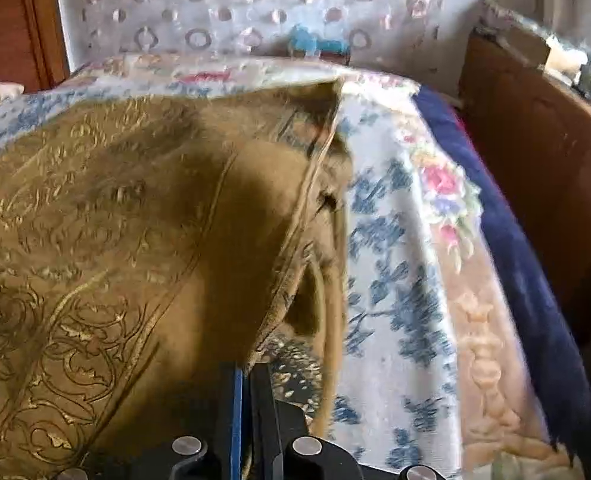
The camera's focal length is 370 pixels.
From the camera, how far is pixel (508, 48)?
around 133.3cm
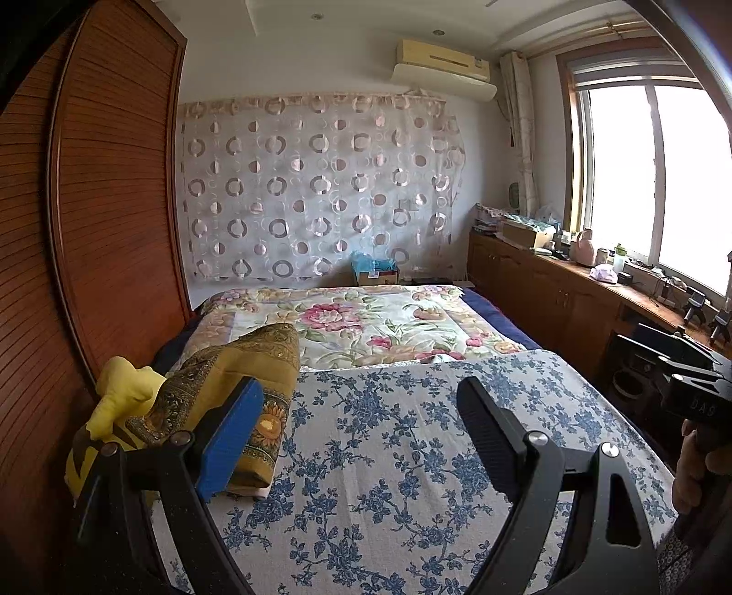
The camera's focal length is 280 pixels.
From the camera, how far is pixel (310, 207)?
around 187.2cm
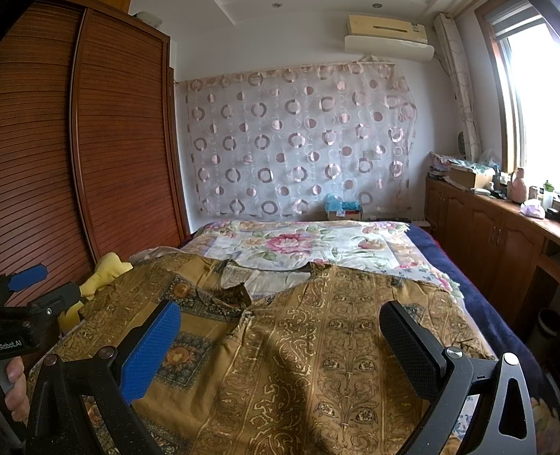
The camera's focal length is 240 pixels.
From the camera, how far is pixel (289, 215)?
around 217.6cm
